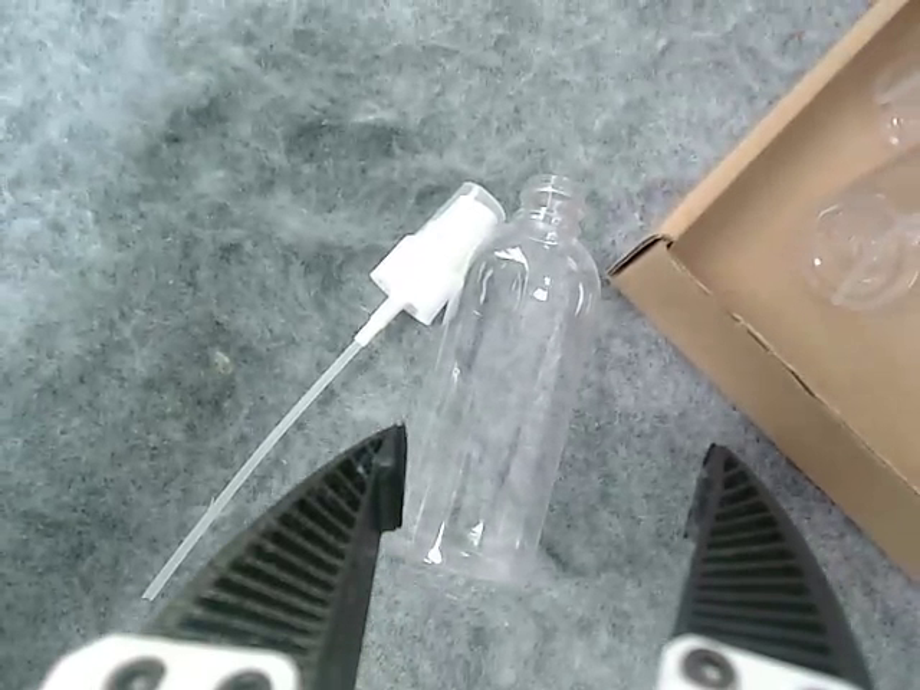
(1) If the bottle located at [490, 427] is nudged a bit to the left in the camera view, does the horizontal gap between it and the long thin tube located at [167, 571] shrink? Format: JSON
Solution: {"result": "yes"}
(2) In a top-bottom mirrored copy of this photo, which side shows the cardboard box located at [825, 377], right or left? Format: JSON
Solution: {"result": "right"}
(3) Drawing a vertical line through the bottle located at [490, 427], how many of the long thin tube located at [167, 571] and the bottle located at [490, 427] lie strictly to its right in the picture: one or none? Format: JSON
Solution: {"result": "none"}
